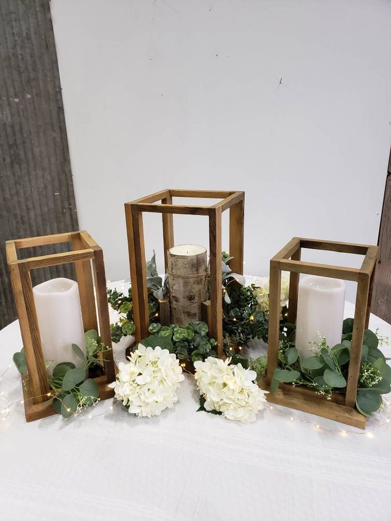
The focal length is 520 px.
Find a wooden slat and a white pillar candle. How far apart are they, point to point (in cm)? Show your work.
Wooden slat: pixel (216, 278), depth ≈ 99.7 cm
White pillar candle: pixel (60, 321), depth ≈ 94.6 cm
Difference across the image ≈ 29.9 cm
Depth difference = 99.7 - 94.6 = 5.1 cm
Distance = √(difference across the image² + depth difference²) = √(29.9² + 5.1²) = 30.3 cm
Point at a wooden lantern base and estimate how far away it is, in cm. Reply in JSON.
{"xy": [314, 403], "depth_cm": 92.5}
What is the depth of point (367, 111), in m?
1.44
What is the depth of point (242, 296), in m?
1.12
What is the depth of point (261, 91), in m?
1.47
